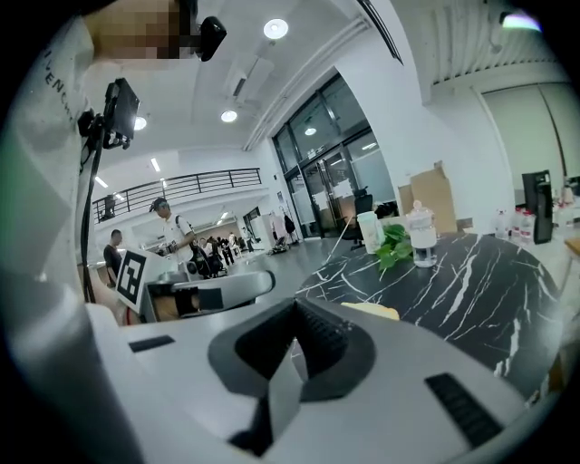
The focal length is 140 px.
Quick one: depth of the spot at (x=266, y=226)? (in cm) Roughly 506.5 centimeters.
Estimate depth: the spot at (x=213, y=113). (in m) 3.230 meters or so.
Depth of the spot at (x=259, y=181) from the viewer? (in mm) Estimated at 5342 millimeters.
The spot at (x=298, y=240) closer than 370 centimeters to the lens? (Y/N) N
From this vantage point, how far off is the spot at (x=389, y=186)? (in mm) Roughly 2694 millimeters.
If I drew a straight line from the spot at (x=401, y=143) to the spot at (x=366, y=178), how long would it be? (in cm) The distance is about 116.9 centimeters.
